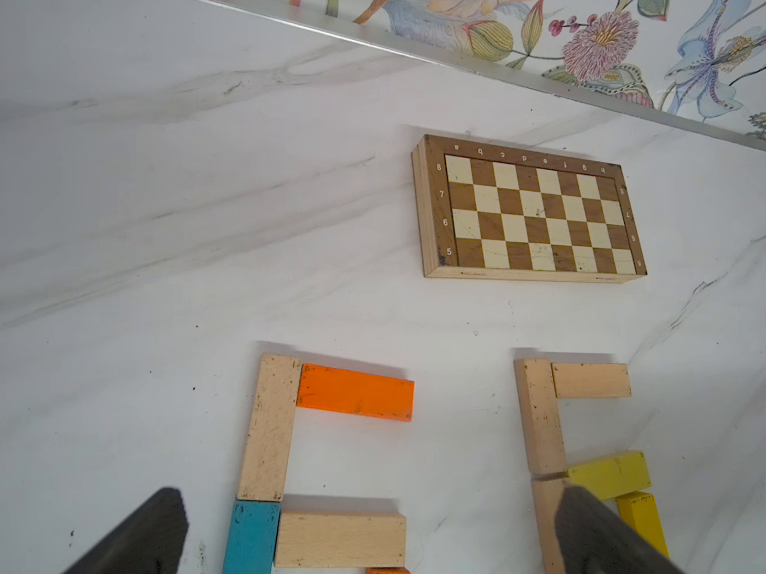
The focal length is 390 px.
For the fingers to line up with the yellow block at pixel (616, 474), the hand should shift 0.214 meters right.
For the fingers to line up with the orange block at pixel (333, 390), the hand should shift 0.029 meters left.
For the fingers to line up with the teal bar at pixel (252, 537), the hand should shift 0.076 meters left.
Along the tool axis, the yellow block at pixel (616, 474) sits beyond the tool tip by 0.175 meters.
